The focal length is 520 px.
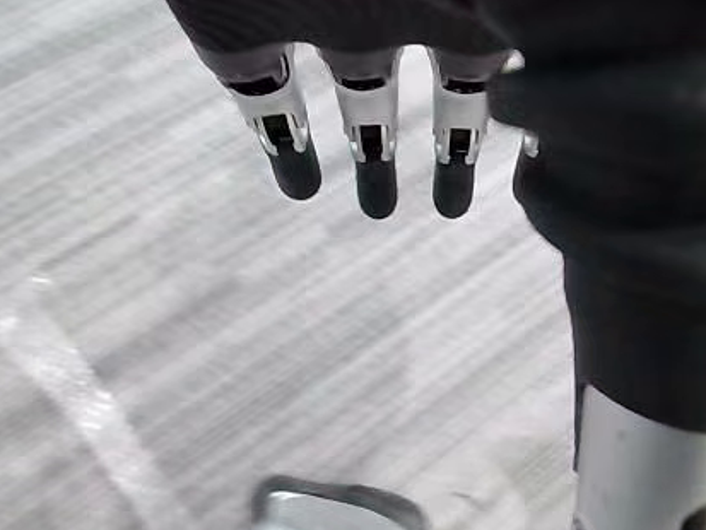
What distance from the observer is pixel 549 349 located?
0.60 meters

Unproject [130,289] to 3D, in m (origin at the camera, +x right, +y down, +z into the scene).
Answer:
(-0.238, 0.031, 0.608)

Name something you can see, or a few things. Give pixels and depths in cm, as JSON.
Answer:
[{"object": "grey striped floor", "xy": [38, 168], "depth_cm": 65.2}]

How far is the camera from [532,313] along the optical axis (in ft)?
2.00

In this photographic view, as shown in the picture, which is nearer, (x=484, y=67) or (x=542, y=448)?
(x=484, y=67)

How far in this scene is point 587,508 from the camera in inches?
3.23

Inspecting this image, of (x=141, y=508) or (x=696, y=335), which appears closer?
(x=696, y=335)

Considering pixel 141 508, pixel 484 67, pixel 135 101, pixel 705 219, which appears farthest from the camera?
pixel 135 101

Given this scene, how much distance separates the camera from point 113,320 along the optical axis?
597 millimetres

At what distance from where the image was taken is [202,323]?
59.7cm

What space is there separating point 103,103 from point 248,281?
10.55 inches

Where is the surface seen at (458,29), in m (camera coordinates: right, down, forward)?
(0.018, -0.037, 0.088)

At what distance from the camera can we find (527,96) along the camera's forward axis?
0.215 ft

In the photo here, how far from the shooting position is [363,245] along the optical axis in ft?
2.07

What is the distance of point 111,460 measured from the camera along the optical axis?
21.63 inches

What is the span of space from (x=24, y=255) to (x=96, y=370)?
0.485 ft

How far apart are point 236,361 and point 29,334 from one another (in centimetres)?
20.9

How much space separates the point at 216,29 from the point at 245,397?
20.33 inches
